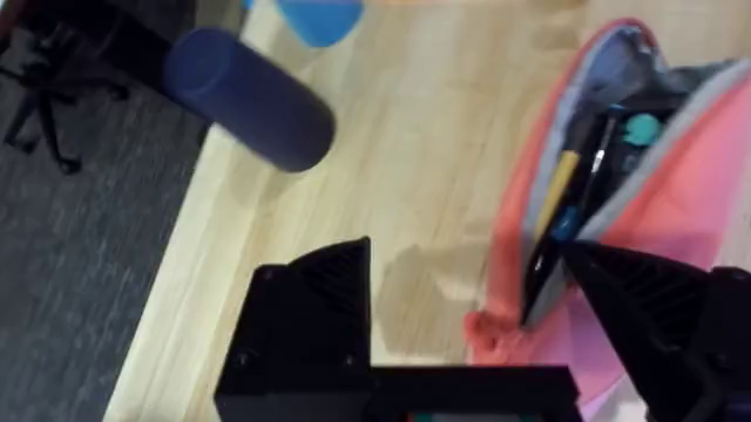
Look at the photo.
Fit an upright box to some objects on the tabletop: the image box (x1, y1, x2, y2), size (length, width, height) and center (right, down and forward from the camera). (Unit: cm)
- dark blue cylindrical speaker: [164, 28, 336, 171], [6.6, 5.8, 12.1], [-8.6, -7.4, 32.5] cm

